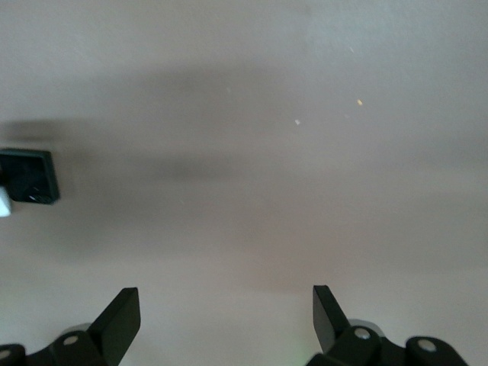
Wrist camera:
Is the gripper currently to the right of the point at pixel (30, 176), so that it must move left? Yes.
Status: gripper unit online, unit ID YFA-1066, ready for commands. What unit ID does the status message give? The unit ID is YFA-1066.
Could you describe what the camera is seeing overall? The camera looks onto a plain, pale grey surface with soft shadows and a few tiny specks. Two black gripper fingers reach in from the bottom edge. A dark, glossy object with a small white part beside it is partly visible at the left edge.
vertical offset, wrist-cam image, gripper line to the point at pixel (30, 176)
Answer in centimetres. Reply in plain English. That's 4.0 centimeters up, gripper frame.
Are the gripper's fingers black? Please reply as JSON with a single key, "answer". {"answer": "yes"}
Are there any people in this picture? No, there are no people in view.
